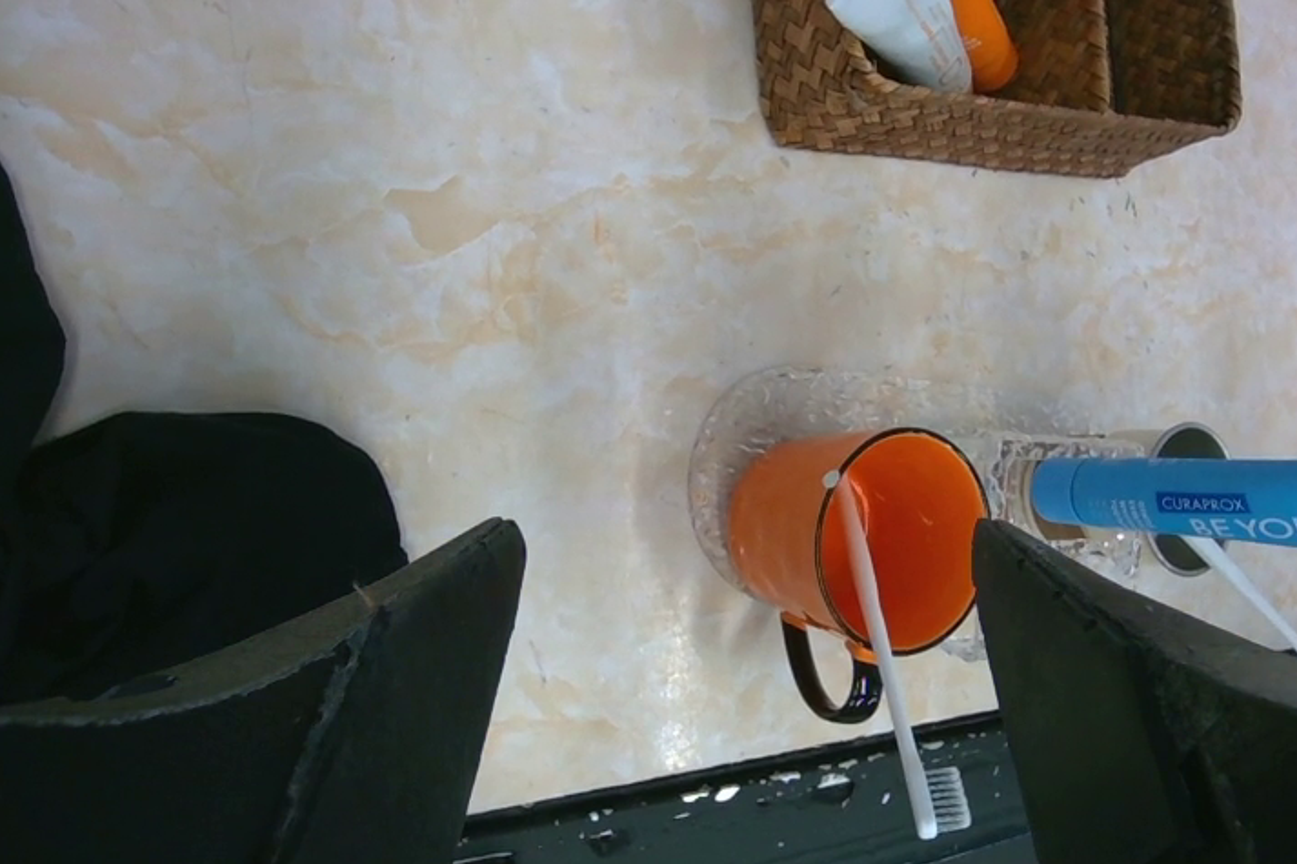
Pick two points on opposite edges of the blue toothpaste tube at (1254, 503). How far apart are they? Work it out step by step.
True size ~ 2.8 cm
Endpoints: (1254, 461), (1254, 542)
Size in pixels = 542 - 461 = 81 px
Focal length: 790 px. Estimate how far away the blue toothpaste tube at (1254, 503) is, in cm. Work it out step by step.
Depth = focal length * true size / size in pixels = 790 * 2.8 / 81 = 27.3 cm
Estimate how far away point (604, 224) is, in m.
0.35
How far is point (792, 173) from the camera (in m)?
0.39
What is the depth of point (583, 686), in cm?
34.0
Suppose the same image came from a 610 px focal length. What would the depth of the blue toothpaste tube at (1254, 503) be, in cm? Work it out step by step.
Depth = focal length * true size / size in pixels = 610 * 2.8 / 81 = 21.1 cm
